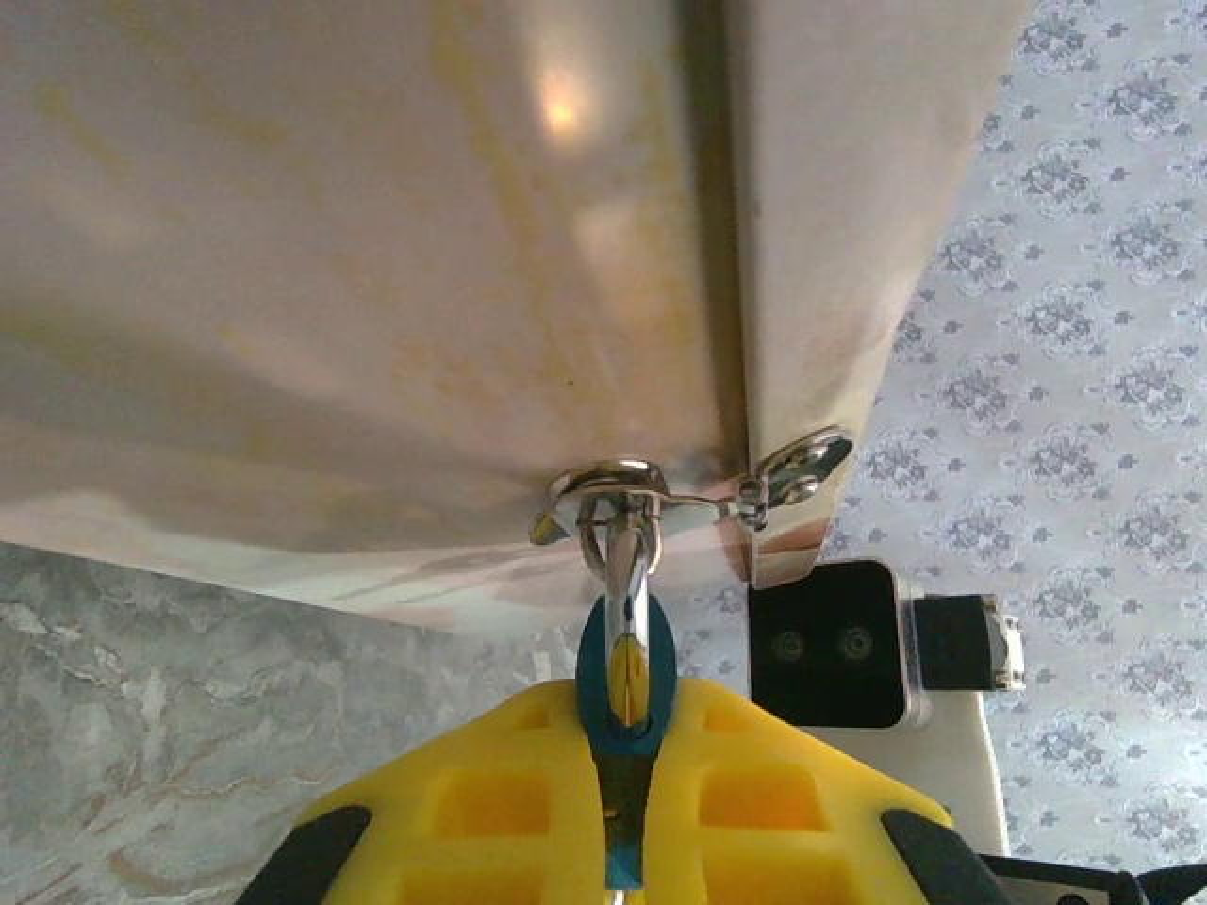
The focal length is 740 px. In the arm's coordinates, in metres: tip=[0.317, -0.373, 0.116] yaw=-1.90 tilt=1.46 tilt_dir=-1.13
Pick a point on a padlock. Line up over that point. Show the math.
Padlock: at (628, 570)
Going straight down, the gripper lands: left of the image
Gap right in the image ≈ -0.018 m, ignoring height (the point only appears right of the landing spot because of the viewpoint)
Gap up in the image ≈ 0.018 m
Image right, in the arm's axes = (cos(yaw), sin(yaw)) = (cos(-1.90), sin(-1.90)) = (-0.323, -0.946)
Image up, in the arm's axes = (-sin(yaw), cos(yaw)) = (0.946, -0.323)
Move = gap right × image right + gap up × image up = -0.018 × (-0.323, -0.946) + 0.018 × (0.946, -0.323) = (0.023, 0.011) m
Goal = tip + move = (0.317, -0.373) + (0.023, 0.011) = (0.340, -0.362) m
Distance to move = √(0.023² + 0.011²) = 0.025 m
Already lined up (within 0.02 m)? 0.025 ≥ 0.02, so no
